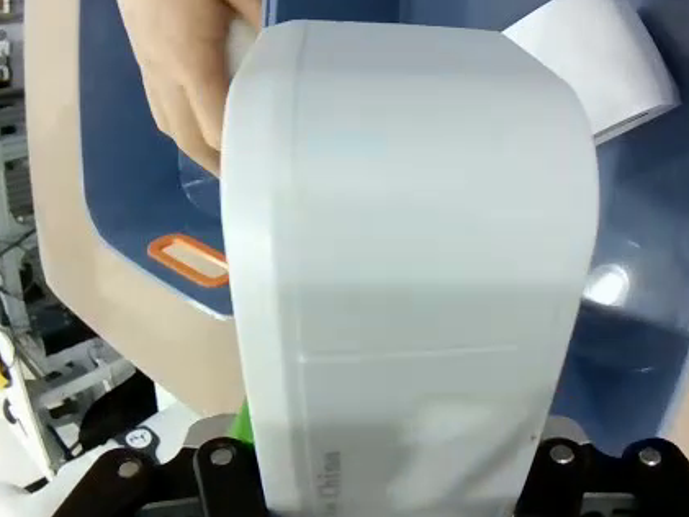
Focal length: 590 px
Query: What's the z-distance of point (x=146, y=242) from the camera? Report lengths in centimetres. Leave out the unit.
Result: 40.3
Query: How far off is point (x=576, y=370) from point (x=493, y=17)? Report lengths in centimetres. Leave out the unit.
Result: 18.0
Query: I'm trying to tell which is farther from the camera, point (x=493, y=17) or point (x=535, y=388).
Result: point (x=493, y=17)
